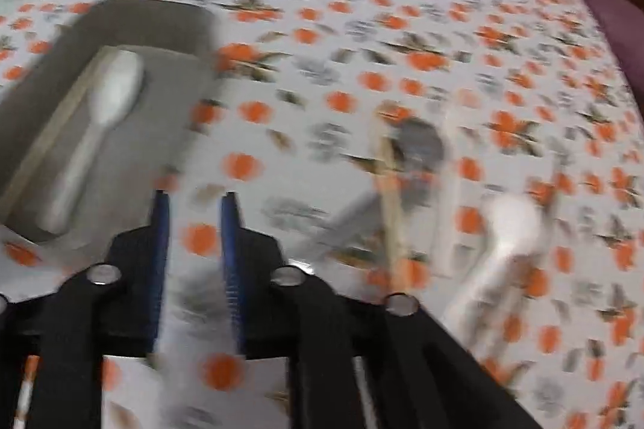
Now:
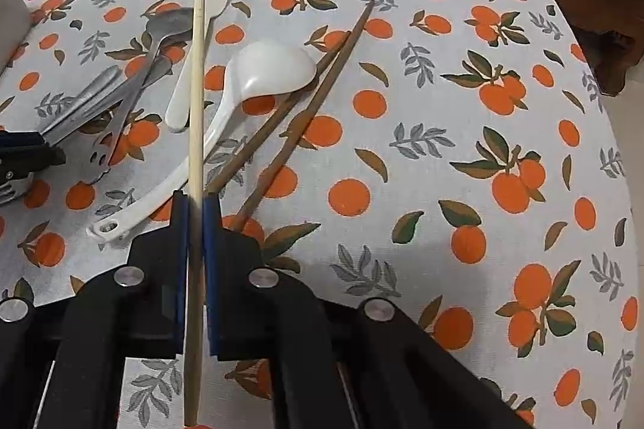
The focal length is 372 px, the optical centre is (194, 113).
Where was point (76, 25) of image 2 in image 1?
[288, 99]
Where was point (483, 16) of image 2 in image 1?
[618, 178]
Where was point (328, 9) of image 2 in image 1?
[532, 155]
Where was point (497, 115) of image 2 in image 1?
[619, 272]
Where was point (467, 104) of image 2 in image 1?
[607, 262]
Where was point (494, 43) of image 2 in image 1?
[622, 206]
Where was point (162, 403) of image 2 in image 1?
out of view
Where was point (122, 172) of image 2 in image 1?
hidden
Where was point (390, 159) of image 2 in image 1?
[569, 308]
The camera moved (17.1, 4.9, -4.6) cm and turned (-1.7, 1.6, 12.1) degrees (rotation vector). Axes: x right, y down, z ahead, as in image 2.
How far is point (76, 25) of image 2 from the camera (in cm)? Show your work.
Match in image 1: (288, 99)
Lens distortion: too large to triangulate
Estimated depth: about 32.8 cm
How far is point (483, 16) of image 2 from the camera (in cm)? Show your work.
Match in image 1: (618, 178)
Lens distortion: too large to triangulate
Estimated depth: about 22.1 cm
